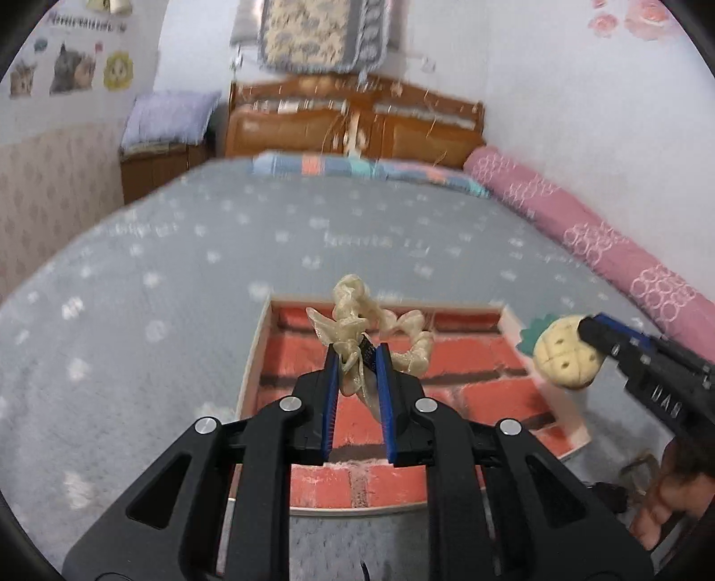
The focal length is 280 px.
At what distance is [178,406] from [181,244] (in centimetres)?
40.1

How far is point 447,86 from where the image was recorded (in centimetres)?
153.1

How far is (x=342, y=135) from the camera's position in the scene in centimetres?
155.3

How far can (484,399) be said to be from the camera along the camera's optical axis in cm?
26.2

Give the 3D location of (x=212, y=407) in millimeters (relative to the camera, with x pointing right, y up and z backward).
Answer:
(-138, -116, -217)

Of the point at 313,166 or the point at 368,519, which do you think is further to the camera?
the point at 313,166

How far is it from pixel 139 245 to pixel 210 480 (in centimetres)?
62.6

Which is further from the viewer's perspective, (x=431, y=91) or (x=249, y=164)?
(x=431, y=91)

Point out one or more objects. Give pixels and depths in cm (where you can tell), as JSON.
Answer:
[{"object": "cream ribbon bow", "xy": [357, 313]}, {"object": "bed", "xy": [178, 277], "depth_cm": 38.8}, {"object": "tray", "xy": [513, 323], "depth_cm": 34.3}]

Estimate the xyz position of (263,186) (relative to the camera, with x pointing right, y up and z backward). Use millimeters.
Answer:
(-357, 373, -964)

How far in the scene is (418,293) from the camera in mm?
438

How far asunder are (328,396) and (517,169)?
166.0cm

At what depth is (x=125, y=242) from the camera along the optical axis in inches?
18.49

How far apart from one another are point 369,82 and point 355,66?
177 millimetres

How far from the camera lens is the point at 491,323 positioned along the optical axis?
37.5cm

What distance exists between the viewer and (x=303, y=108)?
150.2cm

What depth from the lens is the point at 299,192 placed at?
92.6 centimetres

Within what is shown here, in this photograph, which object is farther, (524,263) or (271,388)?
(524,263)
